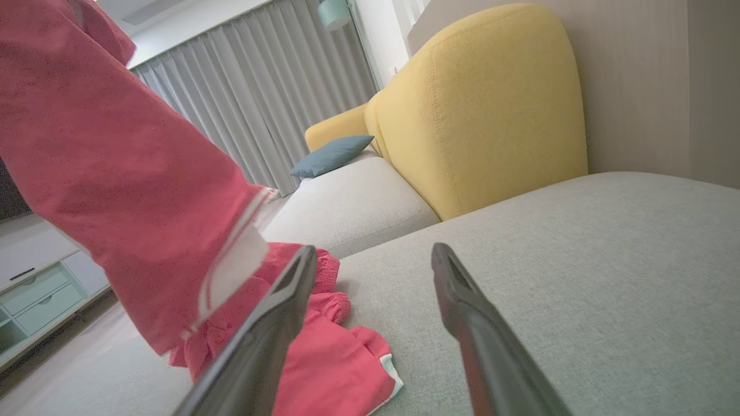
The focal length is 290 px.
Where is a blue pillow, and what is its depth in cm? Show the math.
Pixel: (327, 158)
Endpoints: (297, 176), (368, 135)
Size in the image = √((368 - 297)² + (176 - 135)²) = 82 px
Physical size ≈ 52.7 cm
Depth = focal length × physical size / size in the image = 290 × 52.7 / 82 = 186.4 cm
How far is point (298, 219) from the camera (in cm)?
86.5
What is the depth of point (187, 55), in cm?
321.0
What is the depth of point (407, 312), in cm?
29.4
